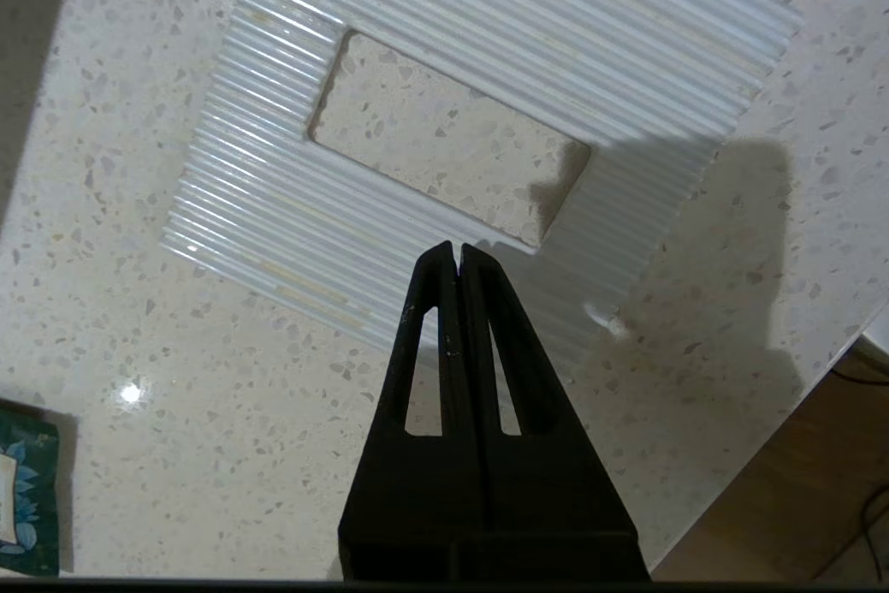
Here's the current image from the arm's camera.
[request] Please work out how wide the rectangular cutout at (421, 127) is. In centimetres, please. Digits only.
[reply] 2.9
[request] The rectangular cutout at (421, 127): how long in centimetres? Digits only.
[reply] 6.9
[request] Depth of the white ribbed plate from the viewer in centimetres? Digits only.
[reply] 14.0
